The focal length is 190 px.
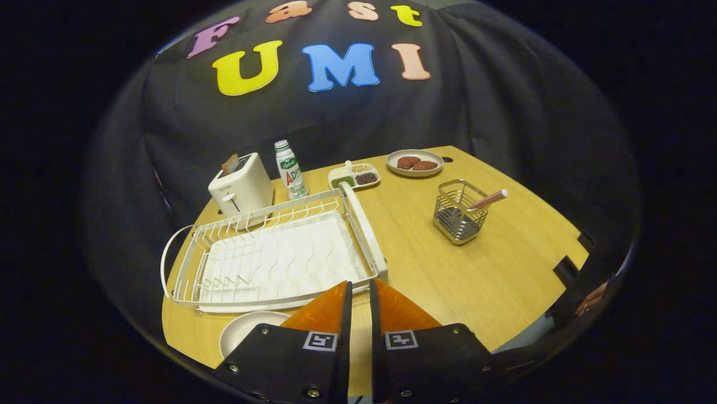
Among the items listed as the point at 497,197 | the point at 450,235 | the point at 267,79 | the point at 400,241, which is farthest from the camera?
the point at 267,79

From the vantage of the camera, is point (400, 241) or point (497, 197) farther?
point (400, 241)

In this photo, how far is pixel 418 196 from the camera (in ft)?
1.58

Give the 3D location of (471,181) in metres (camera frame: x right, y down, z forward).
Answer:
(0.340, -0.076, 0.502)

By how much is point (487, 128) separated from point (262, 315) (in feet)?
4.25

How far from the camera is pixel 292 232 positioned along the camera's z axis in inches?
16.41

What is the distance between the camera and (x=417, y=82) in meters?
0.78

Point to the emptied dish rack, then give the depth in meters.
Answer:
[277,253], 0.363 meters

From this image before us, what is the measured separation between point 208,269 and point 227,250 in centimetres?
7.9

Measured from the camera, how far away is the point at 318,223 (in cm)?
43.8

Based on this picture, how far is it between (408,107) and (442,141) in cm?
31.8

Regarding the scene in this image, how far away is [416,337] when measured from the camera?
5.9cm

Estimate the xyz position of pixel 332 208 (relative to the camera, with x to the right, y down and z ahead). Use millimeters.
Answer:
(-67, 19, 486)

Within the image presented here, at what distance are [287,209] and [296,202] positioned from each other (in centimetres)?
10.3

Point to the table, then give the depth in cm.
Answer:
(479,271), 24.8 cm

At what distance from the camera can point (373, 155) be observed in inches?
36.92

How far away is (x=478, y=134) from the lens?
0.92 metres

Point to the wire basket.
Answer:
(459, 211)

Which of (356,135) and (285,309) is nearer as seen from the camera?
(285,309)

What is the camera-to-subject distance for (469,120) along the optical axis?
932 millimetres
